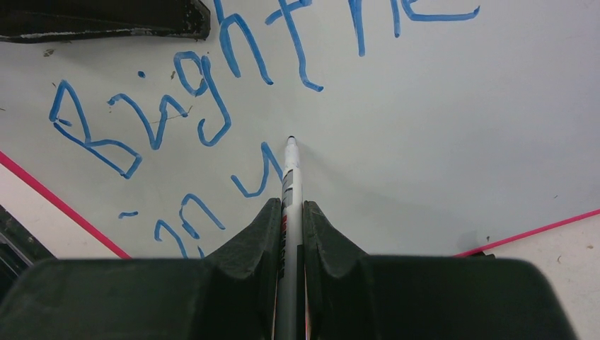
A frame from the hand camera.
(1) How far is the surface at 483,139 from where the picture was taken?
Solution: 20.7 centimetres.
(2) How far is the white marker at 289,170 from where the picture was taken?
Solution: 15.6 centimetres.
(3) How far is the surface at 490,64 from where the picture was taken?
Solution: 17.3 centimetres.
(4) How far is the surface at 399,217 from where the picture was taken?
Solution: 24.5 centimetres.
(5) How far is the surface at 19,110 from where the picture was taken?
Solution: 15.4 centimetres.
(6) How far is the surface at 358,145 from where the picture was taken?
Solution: 19.9 centimetres.
